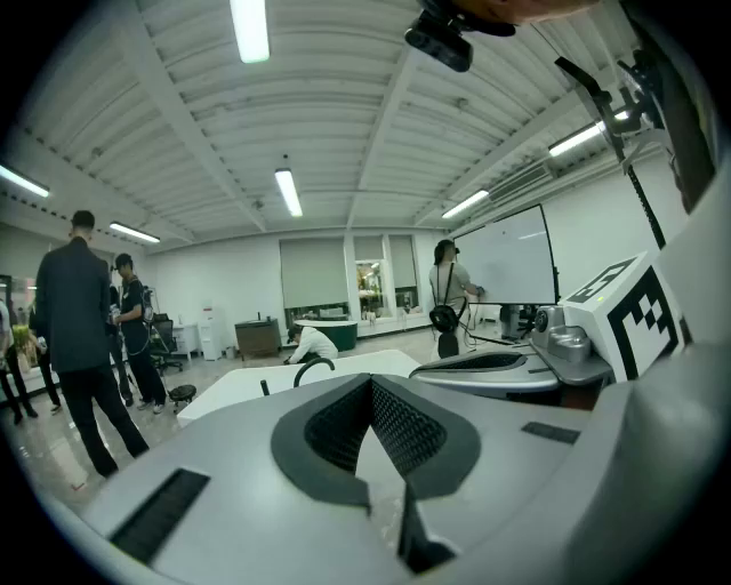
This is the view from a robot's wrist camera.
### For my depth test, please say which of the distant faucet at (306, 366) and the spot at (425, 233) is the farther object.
Farther: the spot at (425, 233)

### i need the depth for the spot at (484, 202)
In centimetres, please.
I'd say 303.3 cm.

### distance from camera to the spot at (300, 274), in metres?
The camera is 3.823 m from the spot at (300, 274).

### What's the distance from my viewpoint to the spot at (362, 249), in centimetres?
Close to 408.6 cm.

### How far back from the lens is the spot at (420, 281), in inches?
That's 167.3 in.

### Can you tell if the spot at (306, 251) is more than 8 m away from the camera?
no

